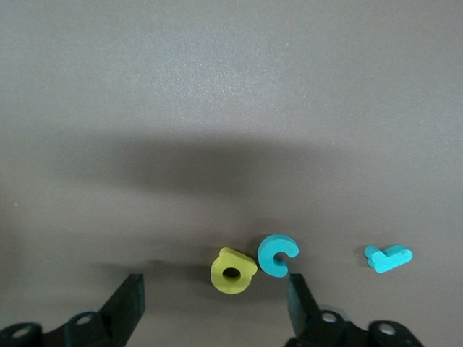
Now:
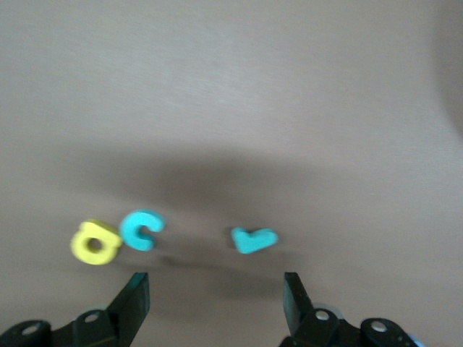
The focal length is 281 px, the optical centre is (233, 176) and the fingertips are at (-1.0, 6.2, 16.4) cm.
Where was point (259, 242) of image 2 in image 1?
[396, 261]
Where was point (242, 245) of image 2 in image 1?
[378, 264]
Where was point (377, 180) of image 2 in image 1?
out of view
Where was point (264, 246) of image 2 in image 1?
[401, 264]
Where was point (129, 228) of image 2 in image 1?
[267, 256]
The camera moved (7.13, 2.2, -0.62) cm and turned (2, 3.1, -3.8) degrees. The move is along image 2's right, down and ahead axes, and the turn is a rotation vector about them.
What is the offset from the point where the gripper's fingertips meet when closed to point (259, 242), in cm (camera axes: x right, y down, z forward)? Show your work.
Match in image 1: (396, 261)
Lens distortion: small
Without the rotation = (396, 261) rotated by (-2, -3.1, 3.8) degrees = (372, 279)
Parallax in x = 372 − 259 = 113 px
Pixels from centre = 372 − 233 = 139 px
Depth = (focal length × move right − pixels from centre × move ahead) ÷ parallax = (281 × 7.13 − 139 × (-0.62)) ÷ 113 = (2003.53 − (-86.18)) ÷ 113 = 2089.71 ÷ 113 = 18.5 cm
Right of the camera = (x − centre x) × depth ÷ focal length = (259 − 233) × 18.5 ÷ 281 = 1.7 cm
Down from the camera = (y − centre y) × depth ÷ focal length = (242 − 176) × 18.5 ÷ 281 = 4.3 cm
From the fingertips = (right, down, depth) − fingertips = (1.7, 4.3, 18.5) − (-1.0, 6.2, 16.4) = (2.7, -1.9, 2.1) cm
Between the fingers? no
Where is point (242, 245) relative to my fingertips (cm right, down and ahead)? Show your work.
Match in image 1: (378, 264)
Lens distortion: small
Without the rotation = (378, 264) rotated by (-2, -3.1, 3.8) degrees = (355, 281)
Parallax in x = 355 − 242 = 113 px
Pixels from centre = 355 − 233 = 122 px
Depth = (focal length × move right − pixels from centre × move ahead) ÷ parallax = (281 × 7.13 − 122 × (-0.62)) ÷ 113 = (2003.53 − (-75.64)) ÷ 113 = 2079.17 ÷ 113 = 18.4 cm
Right of the camera = (x − centre x) × depth ÷ focal length = (242 − 233) × 18.4 ÷ 281 = 0.6 cm
Down from the camera = (y − centre y) × depth ÷ focal length = (245 − 176) × 18.4 ÷ 281 = 4.5 cm
From the fingertips = (right, down, depth) − fingertips = (0.6, 4.5, 18.4) − (-1.0, 6.2, 16.4) = (1.6, -1.7, 2.0) cm
Between the fingers? no
